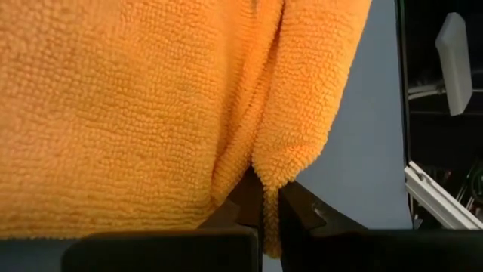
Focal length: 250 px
The towel located at (151, 106) has a depth from the camera of 92 millimeters.
In the wrist camera view, aligning the jaws with the towel located at (151, 106) takes a move of 45 millimeters to the left and 35 millimeters up.
